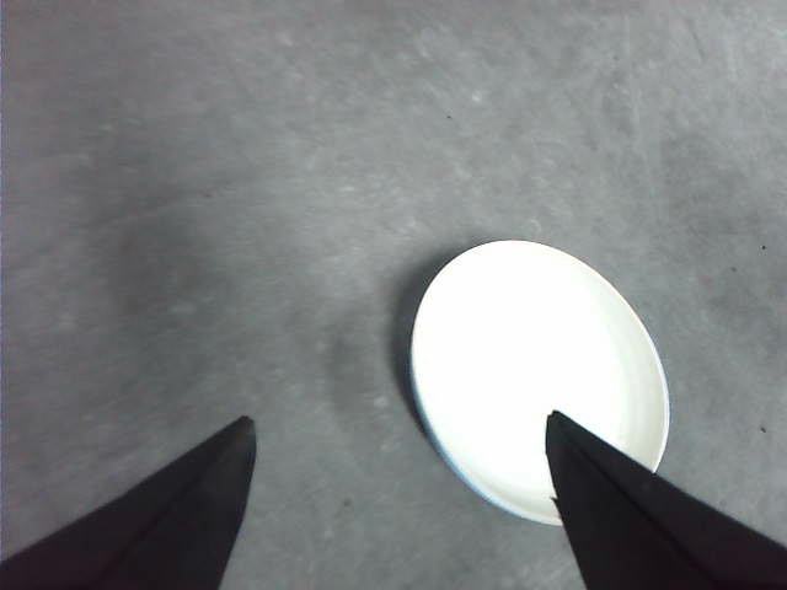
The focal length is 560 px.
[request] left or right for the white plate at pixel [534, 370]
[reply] Right.
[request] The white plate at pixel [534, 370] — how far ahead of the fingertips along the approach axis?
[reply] 27.1 cm.
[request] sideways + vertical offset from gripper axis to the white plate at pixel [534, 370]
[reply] Right 9.8 cm / down 13.0 cm.
